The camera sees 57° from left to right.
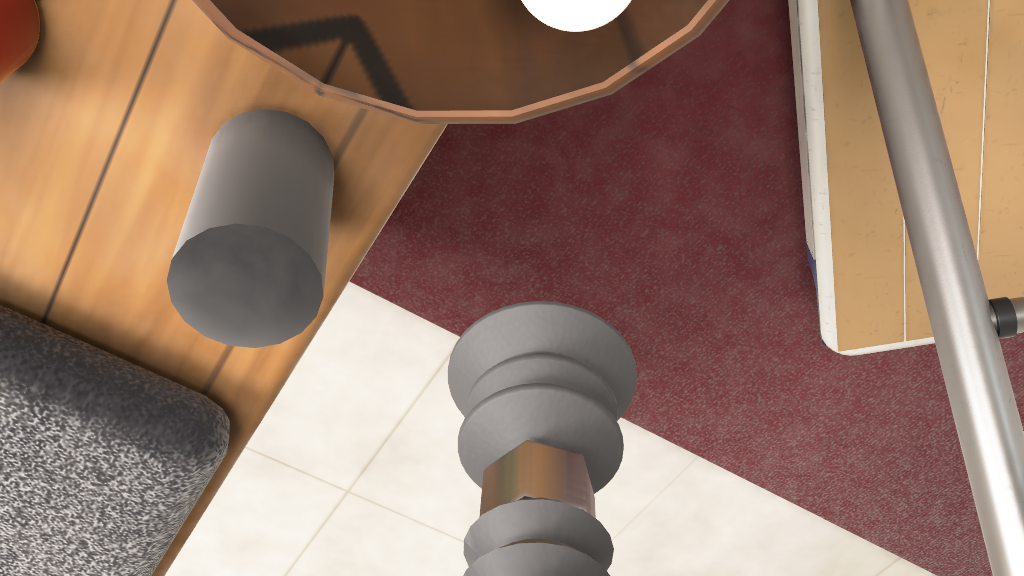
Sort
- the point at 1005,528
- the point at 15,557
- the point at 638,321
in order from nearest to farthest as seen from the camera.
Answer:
the point at 15,557 < the point at 1005,528 < the point at 638,321

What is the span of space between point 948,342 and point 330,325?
1.017 meters

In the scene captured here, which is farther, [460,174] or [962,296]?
[460,174]

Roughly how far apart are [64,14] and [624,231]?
103.7 centimetres

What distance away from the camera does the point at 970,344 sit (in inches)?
32.62

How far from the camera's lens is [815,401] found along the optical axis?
1620mm

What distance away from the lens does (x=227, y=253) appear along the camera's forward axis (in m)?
0.415

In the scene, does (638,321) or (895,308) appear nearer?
(895,308)

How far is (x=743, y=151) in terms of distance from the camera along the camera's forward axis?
1358mm

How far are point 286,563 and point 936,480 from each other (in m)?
1.279

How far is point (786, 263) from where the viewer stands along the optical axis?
4.801ft

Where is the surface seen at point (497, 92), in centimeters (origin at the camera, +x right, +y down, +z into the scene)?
(-0.5, -6.9, 32.9)

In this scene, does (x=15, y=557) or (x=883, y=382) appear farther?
(x=883, y=382)

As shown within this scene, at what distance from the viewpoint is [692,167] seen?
1.375 meters

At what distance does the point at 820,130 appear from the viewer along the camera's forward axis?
118.5 cm

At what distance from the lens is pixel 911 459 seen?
5.542 feet

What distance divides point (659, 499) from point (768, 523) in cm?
22.3

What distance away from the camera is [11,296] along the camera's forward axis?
59.5 cm

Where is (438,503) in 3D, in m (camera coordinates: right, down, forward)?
(-0.142, 0.417, 1.818)

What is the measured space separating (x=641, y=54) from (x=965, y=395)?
2.136 ft

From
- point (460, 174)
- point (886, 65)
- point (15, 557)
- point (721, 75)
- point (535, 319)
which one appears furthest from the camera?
point (460, 174)

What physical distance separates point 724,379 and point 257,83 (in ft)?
4.038

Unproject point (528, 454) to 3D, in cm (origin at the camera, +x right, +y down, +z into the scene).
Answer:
(0.2, 1.8, 10.4)
